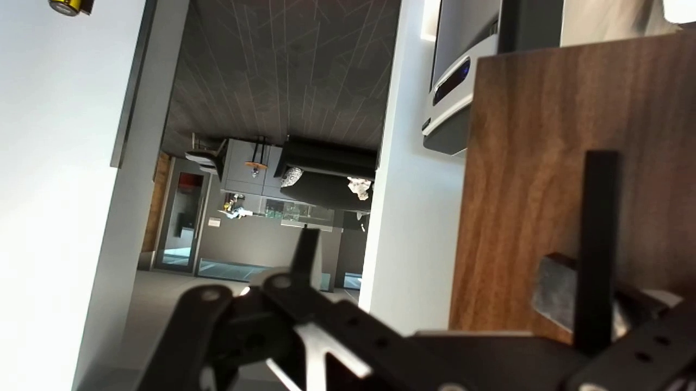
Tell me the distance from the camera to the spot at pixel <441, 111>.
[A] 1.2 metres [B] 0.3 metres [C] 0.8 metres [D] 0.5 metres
C
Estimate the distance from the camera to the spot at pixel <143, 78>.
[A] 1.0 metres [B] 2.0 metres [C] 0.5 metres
B
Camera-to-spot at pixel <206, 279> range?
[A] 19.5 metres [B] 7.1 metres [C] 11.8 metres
B
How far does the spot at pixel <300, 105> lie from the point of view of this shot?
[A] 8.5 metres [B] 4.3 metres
B
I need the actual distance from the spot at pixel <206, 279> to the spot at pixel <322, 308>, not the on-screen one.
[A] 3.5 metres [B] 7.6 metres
B
